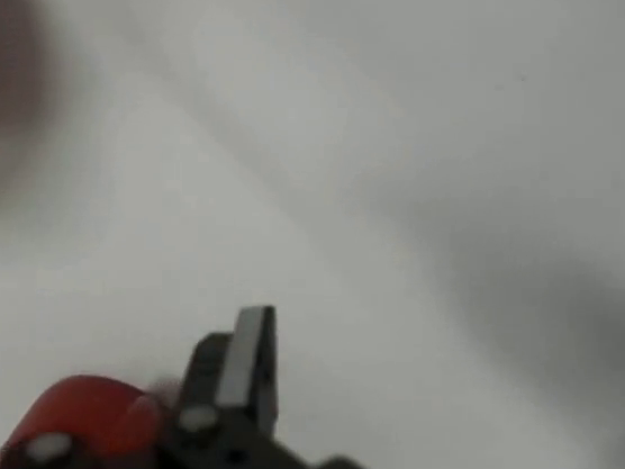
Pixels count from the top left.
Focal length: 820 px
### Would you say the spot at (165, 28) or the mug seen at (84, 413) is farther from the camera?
The mug seen at (84, 413).

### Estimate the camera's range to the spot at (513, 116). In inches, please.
~8.4in.

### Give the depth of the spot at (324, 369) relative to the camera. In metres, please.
~0.300m.

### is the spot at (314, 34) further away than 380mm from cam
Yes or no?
No.

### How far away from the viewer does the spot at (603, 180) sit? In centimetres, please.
~21.6cm.

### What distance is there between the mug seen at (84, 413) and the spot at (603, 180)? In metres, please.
~0.220m.

